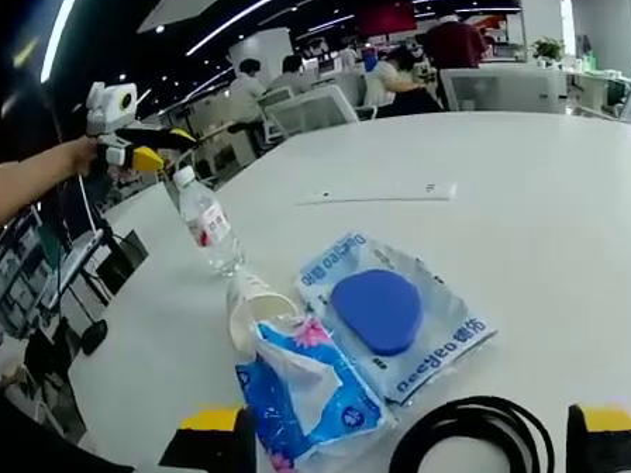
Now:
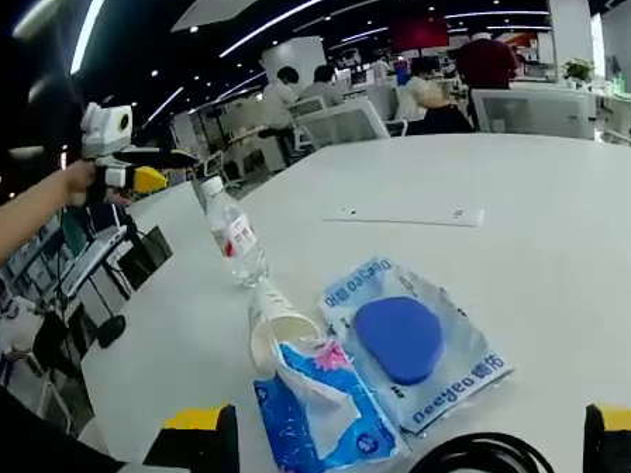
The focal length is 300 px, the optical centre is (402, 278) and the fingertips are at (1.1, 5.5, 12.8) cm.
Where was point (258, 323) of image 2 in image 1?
[236, 306]
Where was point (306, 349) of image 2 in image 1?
[285, 328]
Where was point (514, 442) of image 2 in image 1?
[504, 405]
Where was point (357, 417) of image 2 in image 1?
[338, 386]
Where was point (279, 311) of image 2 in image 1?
[256, 292]
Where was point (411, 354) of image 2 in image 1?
[391, 324]
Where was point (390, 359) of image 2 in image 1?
[370, 332]
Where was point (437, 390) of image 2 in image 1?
[419, 358]
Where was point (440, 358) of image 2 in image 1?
[420, 326]
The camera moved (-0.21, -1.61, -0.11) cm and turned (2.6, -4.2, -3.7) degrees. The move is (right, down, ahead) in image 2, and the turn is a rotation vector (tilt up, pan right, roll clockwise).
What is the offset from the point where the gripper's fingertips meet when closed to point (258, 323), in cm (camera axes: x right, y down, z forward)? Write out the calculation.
Match in image 1: (236, 306)
Lens distortion: too large to triangulate
Estimated depth ~ 26.3 cm
Right of the camera ~ -14.0 cm
Down from the camera ~ 4.4 cm
Offset = (right, down, depth) - fingertips = (-14.0, 4.4, 26.3) - (1.1, 5.5, 12.8) = (-15.1, -1.1, 13.5) cm
Between the fingers? no
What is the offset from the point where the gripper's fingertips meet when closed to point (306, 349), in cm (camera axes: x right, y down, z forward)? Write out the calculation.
Match in image 1: (285, 328)
Lens distortion: too large to triangulate
Estimated depth ~ 27.3 cm
Right of the camera ~ -9.3 cm
Down from the camera ~ 6.9 cm
Offset = (right, down, depth) - fingertips = (-9.3, 6.9, 27.3) - (1.1, 5.5, 12.8) = (-10.4, 1.4, 14.5) cm
Between the fingers? no
